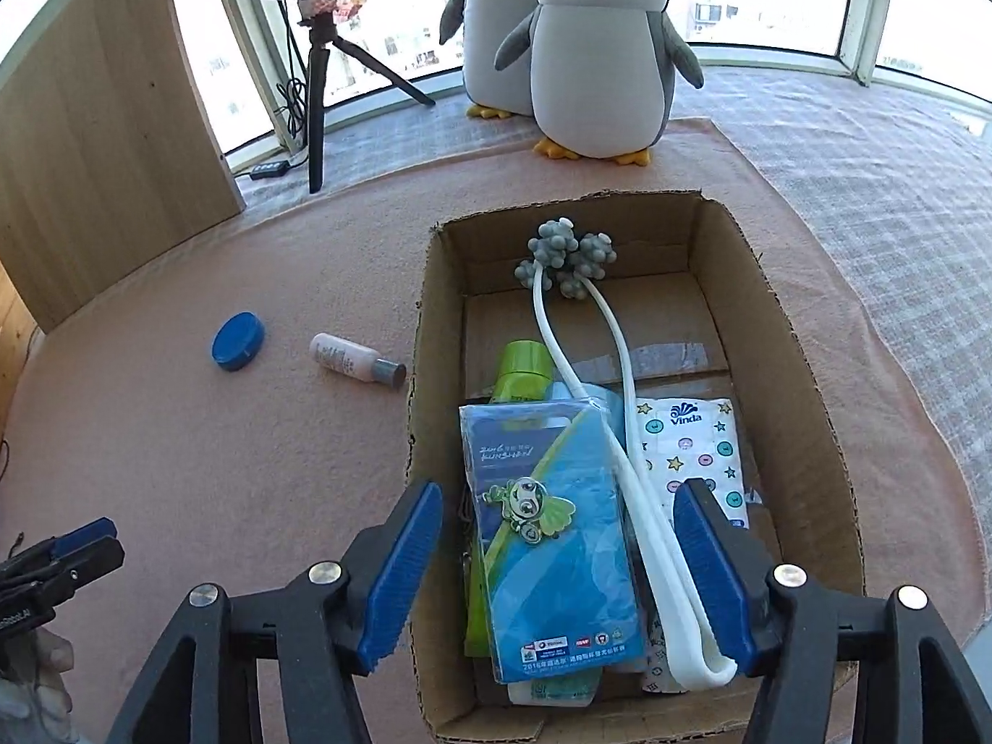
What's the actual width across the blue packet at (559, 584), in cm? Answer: Somewhere near 5.5 centimeters.
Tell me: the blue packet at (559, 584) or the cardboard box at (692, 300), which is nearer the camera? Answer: The blue packet is closest.
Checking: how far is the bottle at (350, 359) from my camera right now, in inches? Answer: The camera is 10.1 inches from the bottle at (350, 359).
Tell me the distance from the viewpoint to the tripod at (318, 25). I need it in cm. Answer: Close to 30.8 centimeters.
